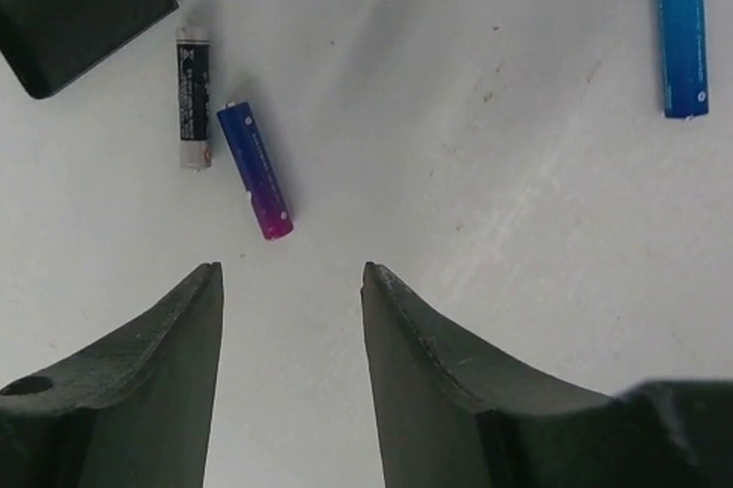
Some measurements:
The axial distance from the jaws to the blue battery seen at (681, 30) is 5.0 cm.
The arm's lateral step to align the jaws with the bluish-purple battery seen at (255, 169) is 1.1 cm left.
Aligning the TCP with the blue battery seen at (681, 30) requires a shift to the right.
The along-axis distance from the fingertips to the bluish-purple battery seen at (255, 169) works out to 4.4 cm.
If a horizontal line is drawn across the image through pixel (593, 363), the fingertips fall above it.
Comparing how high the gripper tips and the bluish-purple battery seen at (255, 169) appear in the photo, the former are lower.
